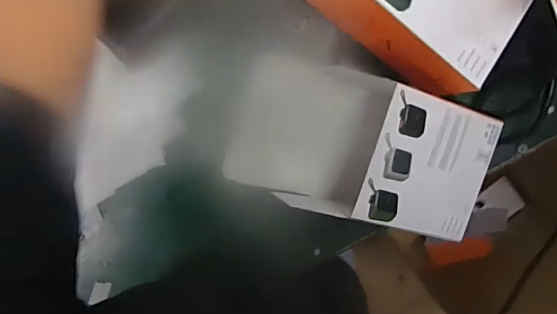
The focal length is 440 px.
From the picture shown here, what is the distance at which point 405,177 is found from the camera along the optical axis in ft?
1.022

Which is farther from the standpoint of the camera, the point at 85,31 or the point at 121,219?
the point at 121,219

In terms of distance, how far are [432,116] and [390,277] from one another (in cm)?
90.3

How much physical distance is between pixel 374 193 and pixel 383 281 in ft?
2.962

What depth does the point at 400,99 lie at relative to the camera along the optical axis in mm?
294

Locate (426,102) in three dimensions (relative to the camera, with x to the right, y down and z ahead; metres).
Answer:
(0.101, -0.037, 0.303)

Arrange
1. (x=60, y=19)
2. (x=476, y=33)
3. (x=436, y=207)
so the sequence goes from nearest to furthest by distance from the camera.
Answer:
(x=60, y=19), (x=476, y=33), (x=436, y=207)

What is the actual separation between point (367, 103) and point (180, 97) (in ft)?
0.556

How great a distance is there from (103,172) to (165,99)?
0.283 feet

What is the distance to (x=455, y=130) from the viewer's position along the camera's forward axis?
0.318 m

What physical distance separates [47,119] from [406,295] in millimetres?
1052

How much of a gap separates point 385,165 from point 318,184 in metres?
0.071

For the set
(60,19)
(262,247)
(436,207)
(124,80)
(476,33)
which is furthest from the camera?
(262,247)

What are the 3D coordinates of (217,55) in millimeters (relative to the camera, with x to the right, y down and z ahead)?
(-56, -93, 405)

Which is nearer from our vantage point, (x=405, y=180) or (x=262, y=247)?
(x=405, y=180)

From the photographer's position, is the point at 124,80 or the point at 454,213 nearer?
the point at 454,213

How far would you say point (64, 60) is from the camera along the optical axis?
218mm

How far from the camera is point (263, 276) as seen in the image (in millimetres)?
455

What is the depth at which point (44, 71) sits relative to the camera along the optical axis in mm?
209

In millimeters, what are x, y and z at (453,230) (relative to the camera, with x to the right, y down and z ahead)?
(136, 57, 343)

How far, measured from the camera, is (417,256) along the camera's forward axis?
1092 mm

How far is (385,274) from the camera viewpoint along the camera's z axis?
1130 millimetres

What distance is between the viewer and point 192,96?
1.339 feet
